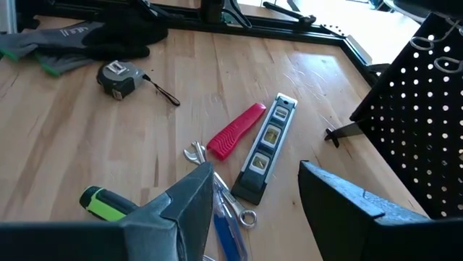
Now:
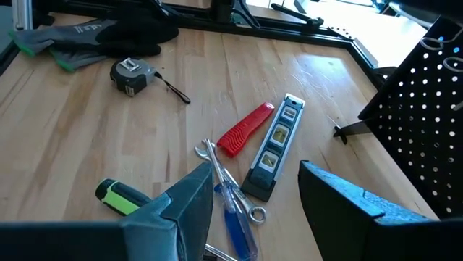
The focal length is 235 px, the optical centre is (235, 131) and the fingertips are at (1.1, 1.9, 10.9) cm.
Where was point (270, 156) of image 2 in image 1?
[261, 158]
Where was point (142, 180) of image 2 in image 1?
[130, 186]
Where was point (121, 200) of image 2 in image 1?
[106, 208]
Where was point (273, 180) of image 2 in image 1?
[263, 182]
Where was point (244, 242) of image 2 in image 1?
[233, 247]
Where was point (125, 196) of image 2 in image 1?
[110, 203]
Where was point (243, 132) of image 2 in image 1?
[233, 134]
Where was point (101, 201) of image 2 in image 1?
[86, 209]
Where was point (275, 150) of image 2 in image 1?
[267, 151]
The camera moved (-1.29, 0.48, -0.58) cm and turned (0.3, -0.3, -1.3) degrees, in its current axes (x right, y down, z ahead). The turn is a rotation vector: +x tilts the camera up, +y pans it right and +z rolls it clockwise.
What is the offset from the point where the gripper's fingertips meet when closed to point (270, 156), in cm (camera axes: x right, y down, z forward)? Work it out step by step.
Same point in image 1: (261, 158)
Lens distortion: small
Without the rotation = (261, 158) rotated by (-0.3, 0.3, 1.3) degrees = (262, 160)
Parallax in x = 262 - 270 = -8 px, too small to triangulate
Depth by eye ≈ 34.3 cm
Right of the camera ≈ 5.0 cm
Down from the camera ≈ 3.8 cm
From the fingertips = (right, down, depth) - fingertips = (5.0, 3.8, 34.3) - (1.1, 1.9, 10.9) = (3.9, 1.9, 23.4) cm
Between the fingers? no
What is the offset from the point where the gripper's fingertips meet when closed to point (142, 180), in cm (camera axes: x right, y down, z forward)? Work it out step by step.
Same point in image 1: (130, 186)
Lens distortion: small
Without the rotation = (130, 186) rotated by (-0.3, 0.3, 1.3) degrees = (130, 185)
Parallax in x = 130 - 142 = -12 px
Pixels from centre = 130 - 235 = -105 px
Depth = (focal length * move right - pixels from centre * move ahead) / parallax = (235 * (-1.29) - (-105) * (-0.58)) / (-12) = (-303.15 - 60.9) / (-12) = -364.05 / (-12) = 30.3 cm
Right of the camera = (x - centre x) * depth / focal length = (142 - 235) * 30.3 / 235 = -12.0 cm
Down from the camera = (y - centre y) * depth / focal length = (180 - 131) * 30.3 / 235 = 6.3 cm
From the fingertips = (right, down, depth) - fingertips = (-12.0, 6.3, 30.3) - (1.1, 1.9, 10.9) = (-13.1, 4.4, 19.4) cm
Between the fingers? no
